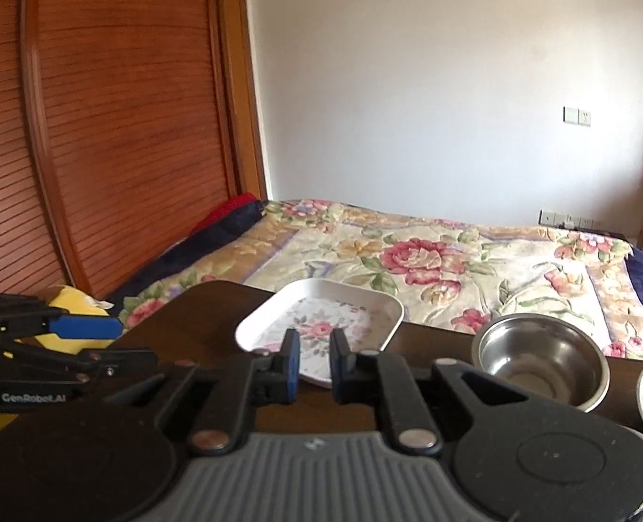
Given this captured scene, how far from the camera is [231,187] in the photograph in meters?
1.286

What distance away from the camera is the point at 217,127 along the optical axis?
1167 millimetres

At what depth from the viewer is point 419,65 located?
1657 millimetres

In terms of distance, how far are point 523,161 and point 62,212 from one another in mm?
2038

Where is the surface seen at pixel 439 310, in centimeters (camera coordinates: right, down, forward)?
(29.1, 12.3, 82.4)

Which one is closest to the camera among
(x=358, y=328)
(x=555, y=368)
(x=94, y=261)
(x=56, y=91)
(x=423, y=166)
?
(x=555, y=368)

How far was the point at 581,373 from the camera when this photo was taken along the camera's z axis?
233mm

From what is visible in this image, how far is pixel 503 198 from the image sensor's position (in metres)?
1.789

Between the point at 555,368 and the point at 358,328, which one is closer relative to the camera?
the point at 555,368

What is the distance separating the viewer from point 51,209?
2.149ft

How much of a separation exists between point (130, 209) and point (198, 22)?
0.689 metres

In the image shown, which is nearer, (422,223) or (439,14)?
(422,223)

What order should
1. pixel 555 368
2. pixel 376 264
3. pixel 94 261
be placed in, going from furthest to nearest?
pixel 376 264
pixel 94 261
pixel 555 368

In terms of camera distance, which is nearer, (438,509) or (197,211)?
(438,509)

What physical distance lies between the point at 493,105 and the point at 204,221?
1.554 m

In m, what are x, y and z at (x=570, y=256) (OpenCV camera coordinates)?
(0.827, -0.011, 0.954)

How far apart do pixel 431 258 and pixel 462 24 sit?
1.374m

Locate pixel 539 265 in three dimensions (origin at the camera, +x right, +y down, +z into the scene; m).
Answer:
(0.676, 0.017, 0.941)

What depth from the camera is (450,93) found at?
1.666 m

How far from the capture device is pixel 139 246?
3.084 feet

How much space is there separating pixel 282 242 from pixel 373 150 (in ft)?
3.750

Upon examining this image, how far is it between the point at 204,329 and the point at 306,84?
1.978m

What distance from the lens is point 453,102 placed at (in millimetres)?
1680
